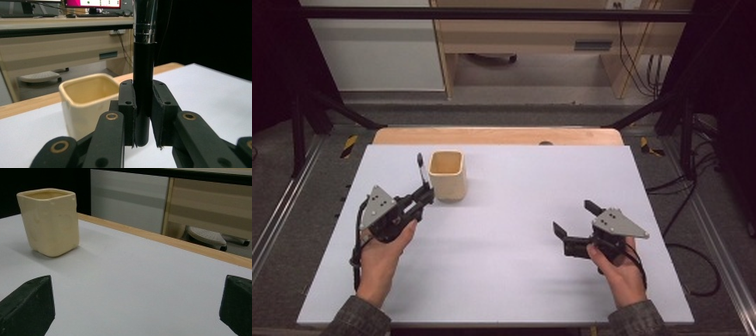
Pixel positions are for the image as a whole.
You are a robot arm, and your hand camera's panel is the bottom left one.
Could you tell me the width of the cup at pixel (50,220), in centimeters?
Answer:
I'd put it at 9.9 centimeters.
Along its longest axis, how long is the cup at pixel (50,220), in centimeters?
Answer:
13.8 centimeters or so.
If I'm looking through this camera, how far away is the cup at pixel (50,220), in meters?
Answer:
It's roughly 0.313 meters from the lens.
